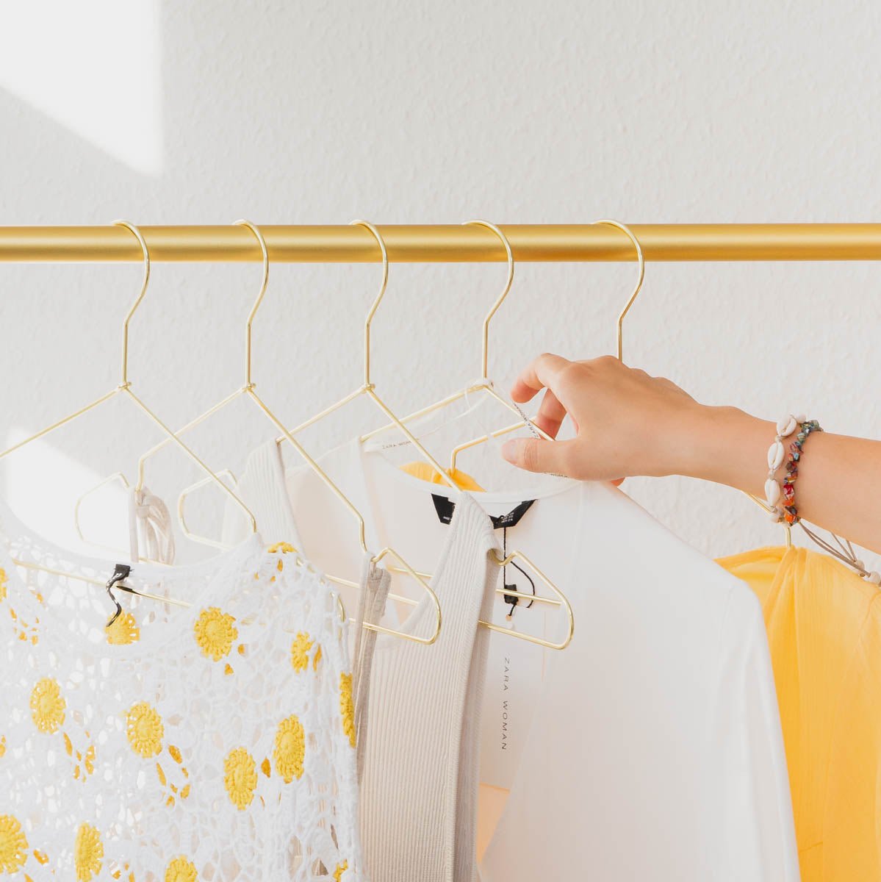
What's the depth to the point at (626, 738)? roughly 84.2 centimeters
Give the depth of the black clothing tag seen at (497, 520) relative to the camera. roughly 92.0 centimeters
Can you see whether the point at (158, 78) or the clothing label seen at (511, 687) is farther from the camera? the point at (158, 78)
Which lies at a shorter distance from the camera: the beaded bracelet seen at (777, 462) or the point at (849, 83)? the beaded bracelet seen at (777, 462)
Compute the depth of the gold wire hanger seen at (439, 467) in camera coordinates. roughly 82.6 centimeters
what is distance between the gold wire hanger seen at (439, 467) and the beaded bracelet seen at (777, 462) roughly 19.3 centimeters
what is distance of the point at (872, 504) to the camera roughly 76.8 centimeters
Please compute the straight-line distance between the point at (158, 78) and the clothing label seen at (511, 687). roughly 77.7 centimeters
